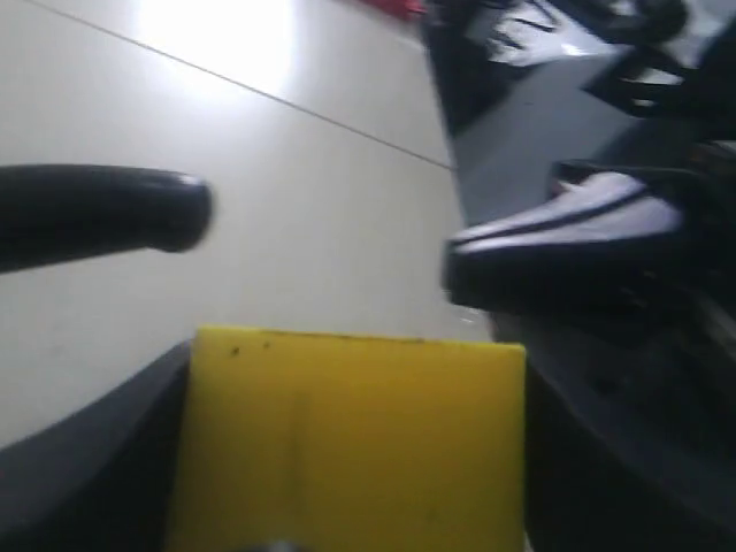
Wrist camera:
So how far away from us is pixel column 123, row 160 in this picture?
Its depth is about 43.3 centimeters.
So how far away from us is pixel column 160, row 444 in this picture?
Its depth is about 9.5 centimeters.
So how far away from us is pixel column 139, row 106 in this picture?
Its depth is about 48.9 centimeters.
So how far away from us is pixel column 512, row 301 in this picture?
Its depth is about 19.4 centimeters.
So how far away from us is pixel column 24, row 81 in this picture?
Its depth is about 43.6 centimeters.
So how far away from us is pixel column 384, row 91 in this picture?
Its depth is about 72.5 centimeters.
